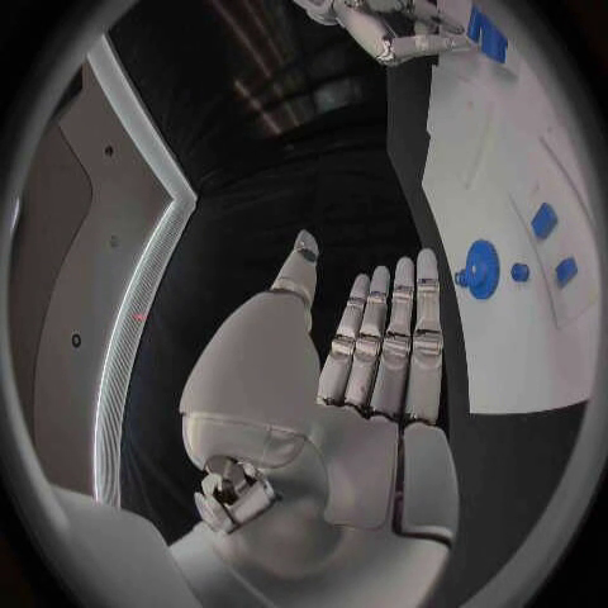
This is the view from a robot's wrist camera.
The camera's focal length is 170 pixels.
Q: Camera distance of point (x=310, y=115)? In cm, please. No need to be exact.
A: Around 90 centimeters
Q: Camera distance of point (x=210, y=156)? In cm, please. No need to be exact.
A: Around 115 centimeters
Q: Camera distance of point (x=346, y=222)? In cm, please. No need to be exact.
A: Around 85 centimeters
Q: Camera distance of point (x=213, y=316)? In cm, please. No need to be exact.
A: Around 93 centimeters
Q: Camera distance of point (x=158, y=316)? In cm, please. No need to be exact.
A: Around 115 centimeters
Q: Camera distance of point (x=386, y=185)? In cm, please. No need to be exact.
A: Around 85 centimeters
